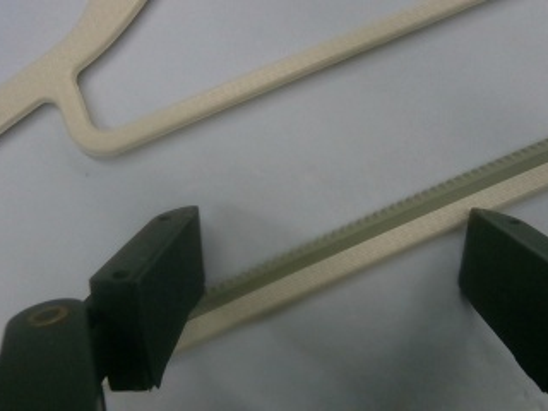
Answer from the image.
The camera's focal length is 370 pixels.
> For this image, determine the depth of the surface at (134,95). Report lengths in cm. Just the number.
11.1
> Is the surface at (466,375) out past 4.1 centimeters from the camera? True or false?
True
> Find the depth of the surface at (466,62). Report lengths in cm. Just the number.
10.5
> Checking: how far is the surface at (62,252) from my camera right now (cm)? Just the number.
11.0
> Tell me how far into the scene the surface at (165,69) sits, measured from the camera. Report lengths in cm. Just the number.
11.1
> Depth estimate for the surface at (101,107), please. Report lengths in cm. Just the number.
11.2
